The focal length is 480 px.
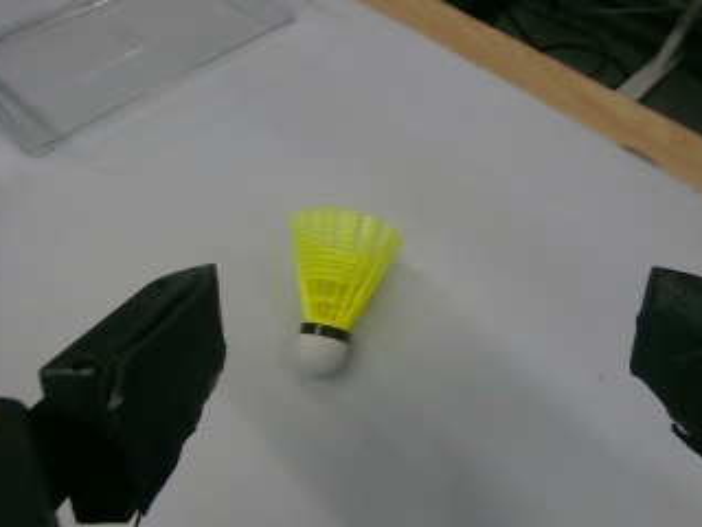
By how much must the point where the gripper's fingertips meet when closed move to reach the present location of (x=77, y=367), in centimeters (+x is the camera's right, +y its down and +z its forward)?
(-4.9, 0.6, -5.1)

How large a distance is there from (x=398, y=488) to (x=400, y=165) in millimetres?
213

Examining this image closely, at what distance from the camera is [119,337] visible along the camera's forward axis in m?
0.07

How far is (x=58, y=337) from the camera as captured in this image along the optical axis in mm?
264

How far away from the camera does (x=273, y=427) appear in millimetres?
241

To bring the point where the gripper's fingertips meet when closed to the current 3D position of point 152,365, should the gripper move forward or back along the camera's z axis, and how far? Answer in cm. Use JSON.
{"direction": "back", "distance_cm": 4.4}

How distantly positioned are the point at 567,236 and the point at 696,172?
0.563ft

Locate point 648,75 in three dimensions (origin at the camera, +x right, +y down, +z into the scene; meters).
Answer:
(1.005, -0.634, 1.543)

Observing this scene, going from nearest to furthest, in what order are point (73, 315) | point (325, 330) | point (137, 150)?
1. point (325, 330)
2. point (73, 315)
3. point (137, 150)

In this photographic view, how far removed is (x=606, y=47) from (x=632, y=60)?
104mm

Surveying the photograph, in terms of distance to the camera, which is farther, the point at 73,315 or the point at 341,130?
the point at 341,130

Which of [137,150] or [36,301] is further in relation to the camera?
[137,150]

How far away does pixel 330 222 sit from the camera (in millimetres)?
244

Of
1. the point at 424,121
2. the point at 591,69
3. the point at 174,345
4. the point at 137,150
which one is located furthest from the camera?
the point at 591,69

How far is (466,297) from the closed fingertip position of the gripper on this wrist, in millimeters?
182

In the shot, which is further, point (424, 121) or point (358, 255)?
point (424, 121)

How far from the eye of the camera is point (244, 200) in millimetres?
320

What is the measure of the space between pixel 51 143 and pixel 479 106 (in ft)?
1.04

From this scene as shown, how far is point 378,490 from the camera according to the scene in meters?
0.23

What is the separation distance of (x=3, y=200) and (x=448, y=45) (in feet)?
1.29

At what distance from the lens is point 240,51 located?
0.41m

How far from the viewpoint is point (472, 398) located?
0.25 m

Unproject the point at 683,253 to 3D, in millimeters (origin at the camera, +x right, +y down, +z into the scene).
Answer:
(226, -7, 310)

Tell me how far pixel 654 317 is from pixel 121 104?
1.262ft

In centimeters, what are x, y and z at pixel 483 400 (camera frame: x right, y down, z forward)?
(7.1, 7.3, 25.1)

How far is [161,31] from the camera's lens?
1.367ft

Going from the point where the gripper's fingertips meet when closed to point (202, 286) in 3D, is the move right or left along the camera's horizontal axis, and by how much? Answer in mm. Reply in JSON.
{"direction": "left", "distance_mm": 40}
